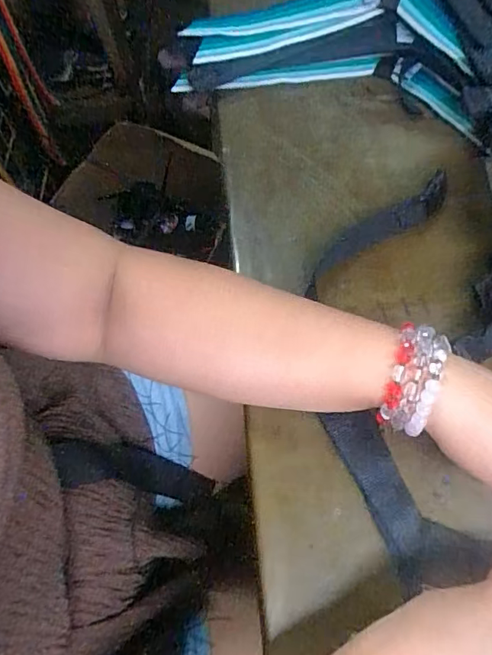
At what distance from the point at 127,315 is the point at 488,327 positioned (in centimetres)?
22.9

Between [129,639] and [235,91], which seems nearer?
[129,639]

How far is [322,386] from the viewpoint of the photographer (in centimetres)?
27.5

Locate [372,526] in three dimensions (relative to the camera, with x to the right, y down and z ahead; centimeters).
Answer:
(7.7, 12.1, 29.3)

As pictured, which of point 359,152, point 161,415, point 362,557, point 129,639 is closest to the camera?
point 362,557

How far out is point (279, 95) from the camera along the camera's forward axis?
44.1cm

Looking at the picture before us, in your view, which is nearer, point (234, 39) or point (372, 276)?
point (372, 276)

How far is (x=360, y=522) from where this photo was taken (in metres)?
0.295

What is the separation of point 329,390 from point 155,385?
228 mm

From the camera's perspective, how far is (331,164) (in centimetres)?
40.7

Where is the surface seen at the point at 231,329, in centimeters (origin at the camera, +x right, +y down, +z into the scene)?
(-0.9, 0.1, 27.9)

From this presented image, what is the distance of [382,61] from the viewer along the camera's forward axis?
0.437 m

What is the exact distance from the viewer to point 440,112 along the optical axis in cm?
41.9

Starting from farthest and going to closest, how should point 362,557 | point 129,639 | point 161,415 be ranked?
point 161,415, point 129,639, point 362,557

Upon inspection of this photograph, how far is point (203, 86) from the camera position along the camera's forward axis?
0.431 m

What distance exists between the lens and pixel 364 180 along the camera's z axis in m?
0.396

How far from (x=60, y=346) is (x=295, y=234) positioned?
0.203m

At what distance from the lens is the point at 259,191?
40.6 centimetres

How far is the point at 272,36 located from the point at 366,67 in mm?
95

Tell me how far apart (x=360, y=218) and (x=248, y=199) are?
97mm

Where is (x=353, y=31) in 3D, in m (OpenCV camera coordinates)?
(0.101, -0.278, 0.431)

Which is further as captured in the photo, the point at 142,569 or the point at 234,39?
the point at 234,39

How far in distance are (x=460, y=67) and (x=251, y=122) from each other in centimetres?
19.1
